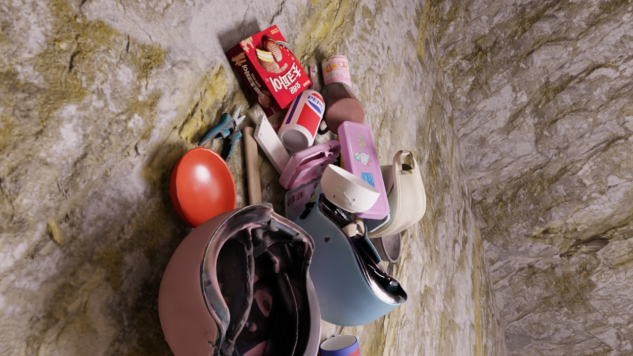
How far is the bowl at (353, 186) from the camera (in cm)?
78.6
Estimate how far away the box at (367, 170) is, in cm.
92.0
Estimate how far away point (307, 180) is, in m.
0.881
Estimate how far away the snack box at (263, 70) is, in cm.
85.0
